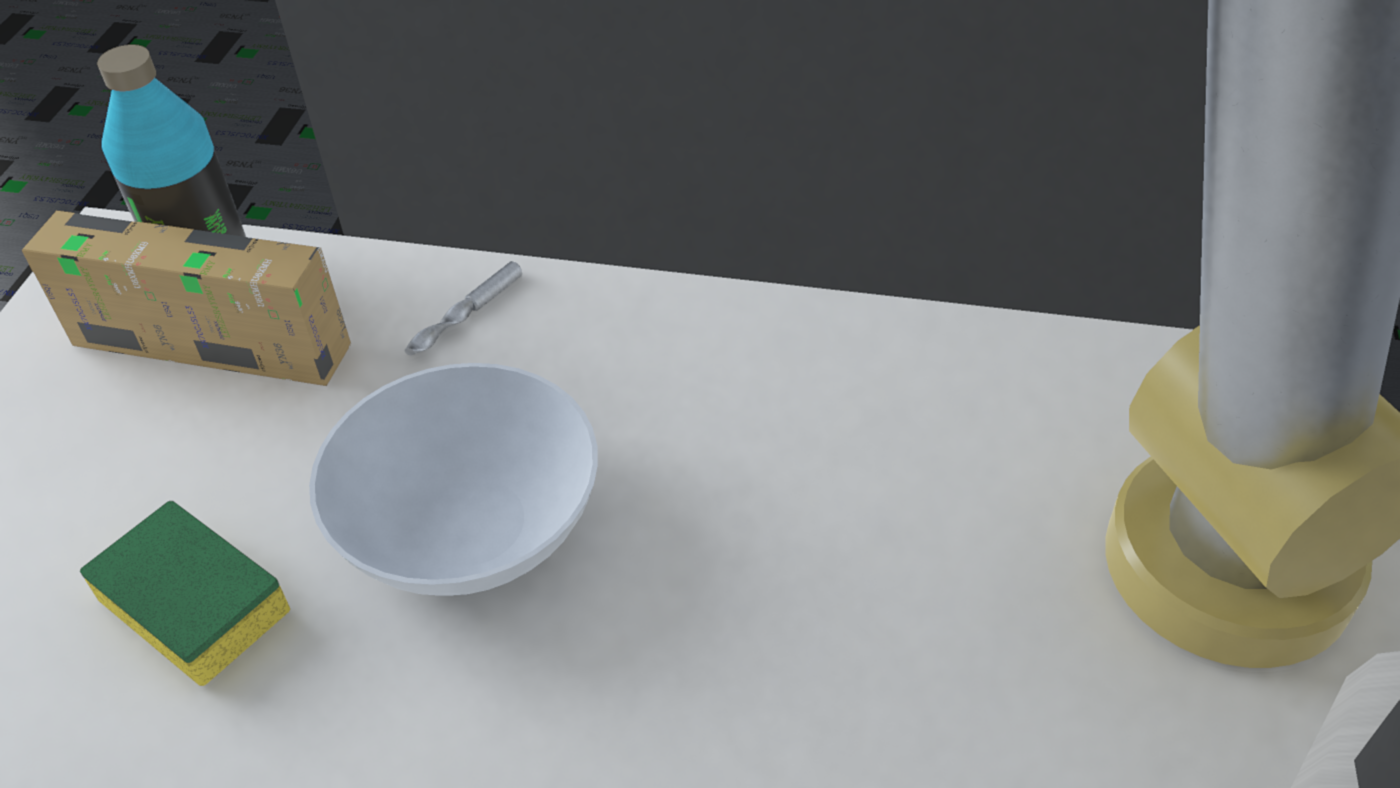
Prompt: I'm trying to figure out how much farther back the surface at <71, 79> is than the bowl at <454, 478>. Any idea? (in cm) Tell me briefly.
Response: Measured from the camera, the surface at <71, 79> sits behind the bowl at <454, 478> by 193.9 centimeters.

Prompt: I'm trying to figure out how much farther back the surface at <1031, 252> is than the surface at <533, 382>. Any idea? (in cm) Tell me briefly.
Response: Measured from the camera, the surface at <1031, 252> sits behind the surface at <533, 382> by 51.5 centimeters.

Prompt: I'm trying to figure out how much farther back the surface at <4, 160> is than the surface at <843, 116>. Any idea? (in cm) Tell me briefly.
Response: Measured from the camera, the surface at <4, 160> sits behind the surface at <843, 116> by 132.2 centimeters.

